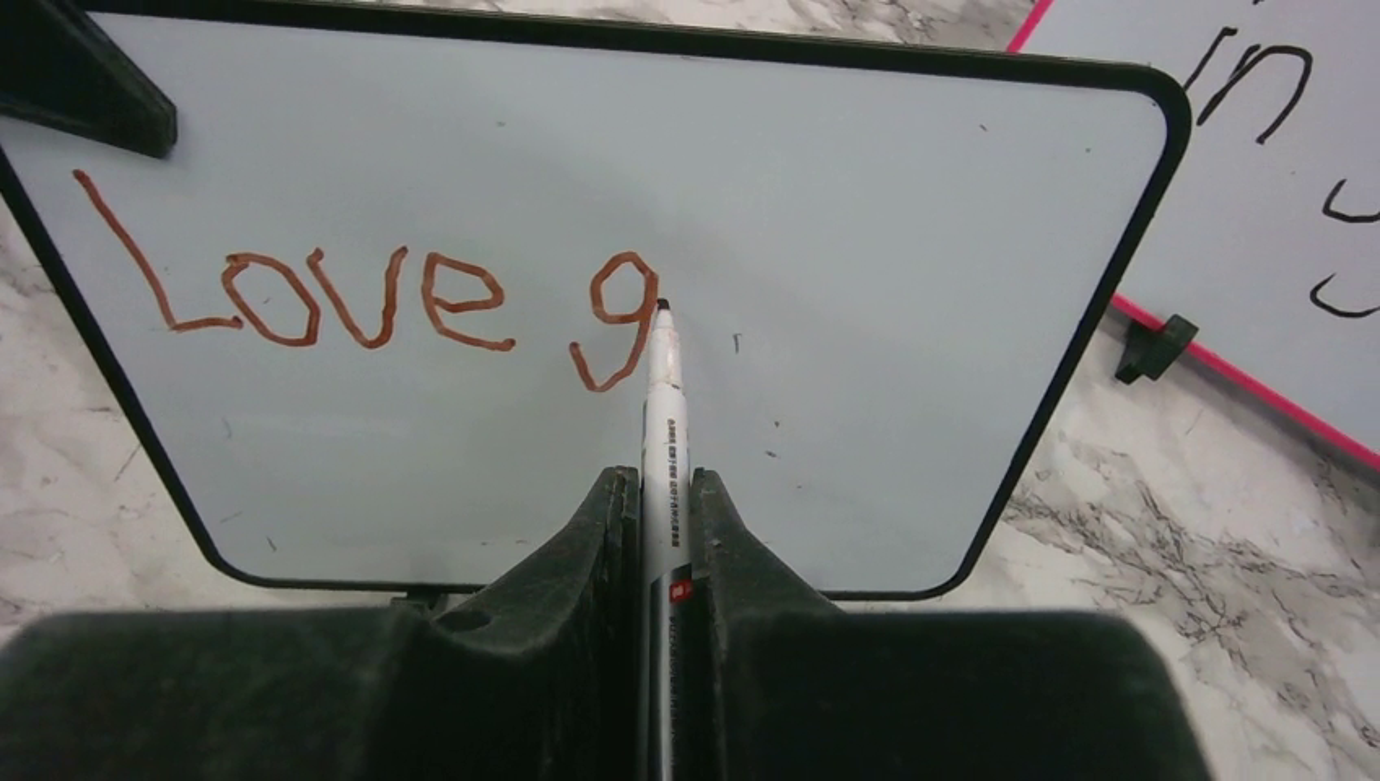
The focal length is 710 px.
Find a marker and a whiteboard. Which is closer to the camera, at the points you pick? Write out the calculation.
Marker: at (668, 586), depth ≈ 11.6 cm
Whiteboard: at (874, 199), depth ≈ 18.4 cm
Comparison: 11.6 < 18.4
Closer to the camera: marker
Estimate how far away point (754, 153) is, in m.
0.176
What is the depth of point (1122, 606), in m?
0.329
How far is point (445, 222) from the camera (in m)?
0.186
